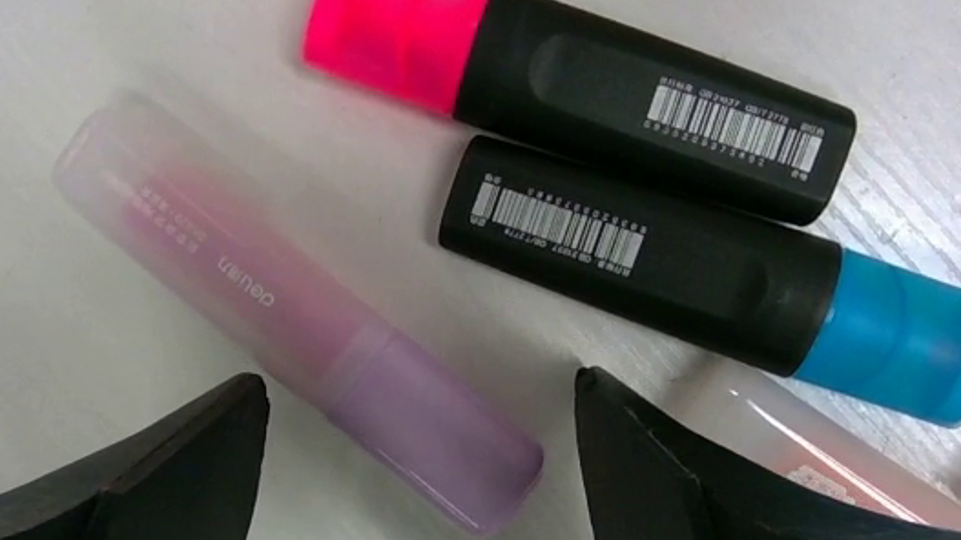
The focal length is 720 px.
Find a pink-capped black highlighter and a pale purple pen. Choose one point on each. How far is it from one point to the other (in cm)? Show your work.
Pink-capped black highlighter: at (569, 79), depth ≈ 13.1 cm
Pale purple pen: at (296, 307), depth ≈ 14.9 cm
Gap across the image ≈ 6.8 cm
Depth gap = 14.9 − 13.1 = 1.8 cm
Straight-line distance = √(gap across the image² + depth gap²) = √(6.8² + 1.8²) = 7.0 cm
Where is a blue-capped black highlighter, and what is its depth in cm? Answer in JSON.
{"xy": [715, 280], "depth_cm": 13.0}
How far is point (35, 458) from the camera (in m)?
0.166
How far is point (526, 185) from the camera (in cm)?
13.5
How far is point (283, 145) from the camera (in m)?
0.153
